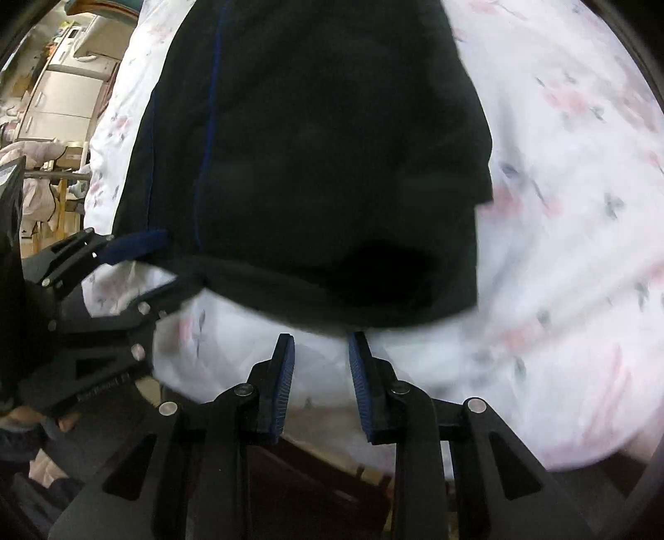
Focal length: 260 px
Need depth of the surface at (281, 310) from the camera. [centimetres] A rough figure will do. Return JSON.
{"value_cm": 13}

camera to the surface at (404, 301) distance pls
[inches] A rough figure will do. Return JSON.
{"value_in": 5}

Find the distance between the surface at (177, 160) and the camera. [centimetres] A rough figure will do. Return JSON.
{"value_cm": 16}

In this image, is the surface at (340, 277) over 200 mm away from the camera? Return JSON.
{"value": false}

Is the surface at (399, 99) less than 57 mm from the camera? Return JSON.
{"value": false}

